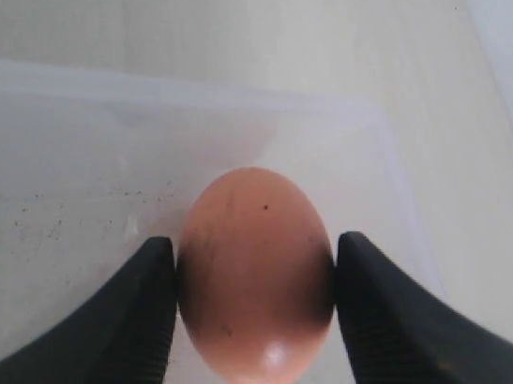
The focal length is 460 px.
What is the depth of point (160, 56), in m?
0.169
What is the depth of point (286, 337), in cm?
10.0
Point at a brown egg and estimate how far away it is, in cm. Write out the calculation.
Location: (254, 264)
Edge pixels: (178, 275), (331, 275)
Span in pixels = 331 - 178 = 153 px
Physical span ≈ 3.6 cm
Distance = focal length · physical span / span in pixels = 460 · 3.6 / 153 = 10.8 cm
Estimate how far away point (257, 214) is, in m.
0.107
